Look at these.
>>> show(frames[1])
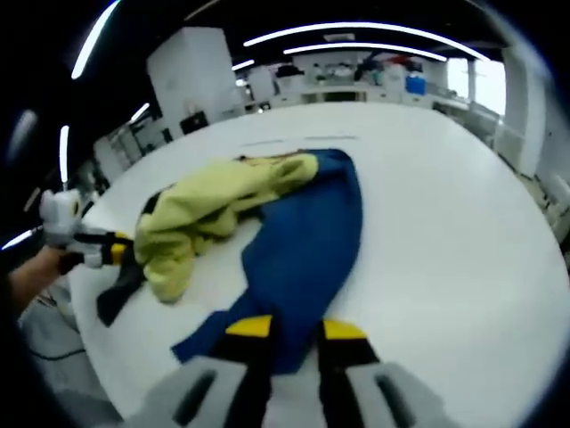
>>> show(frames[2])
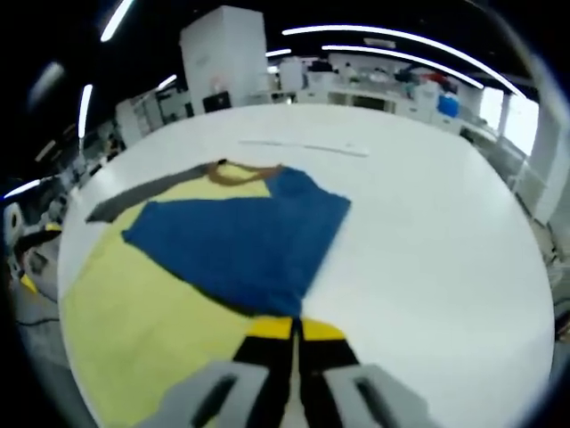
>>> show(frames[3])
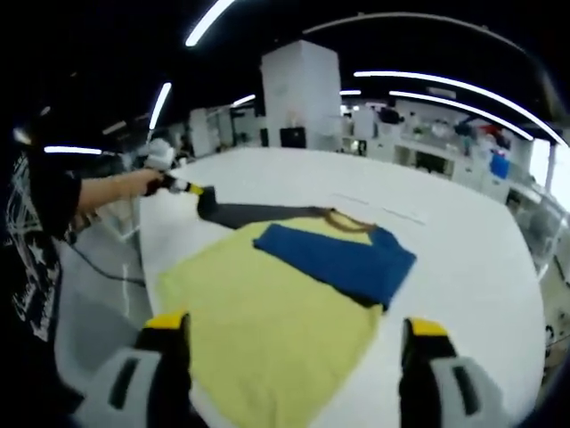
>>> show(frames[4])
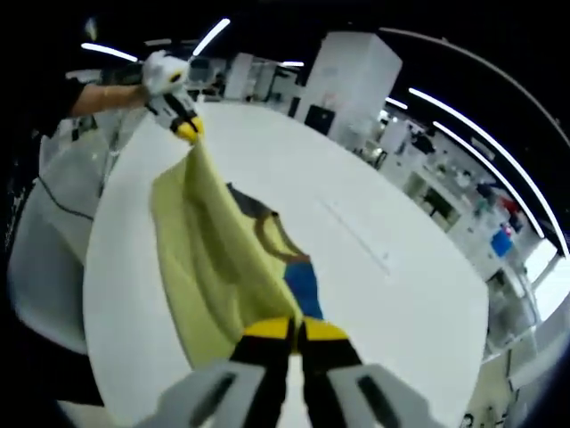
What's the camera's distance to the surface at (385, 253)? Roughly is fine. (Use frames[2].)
Roughly 16 centimeters from the viewpoint.

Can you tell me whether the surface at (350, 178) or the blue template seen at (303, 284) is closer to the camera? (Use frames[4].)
That would be the blue template seen at (303, 284).

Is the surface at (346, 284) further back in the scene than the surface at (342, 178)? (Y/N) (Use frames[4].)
N

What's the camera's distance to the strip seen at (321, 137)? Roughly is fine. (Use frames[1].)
Approximately 38 centimeters.

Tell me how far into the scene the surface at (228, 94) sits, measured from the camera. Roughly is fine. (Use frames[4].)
Roughly 413 centimeters.

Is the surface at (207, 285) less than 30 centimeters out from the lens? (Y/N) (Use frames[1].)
Y

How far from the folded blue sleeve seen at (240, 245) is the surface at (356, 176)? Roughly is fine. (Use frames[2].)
I get 19 centimeters.

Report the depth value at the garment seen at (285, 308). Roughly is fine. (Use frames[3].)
That's 25 centimeters.

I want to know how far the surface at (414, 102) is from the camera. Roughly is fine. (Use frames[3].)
That's 370 centimeters.

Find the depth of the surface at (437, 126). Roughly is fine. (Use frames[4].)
I'd estimate 344 centimeters.

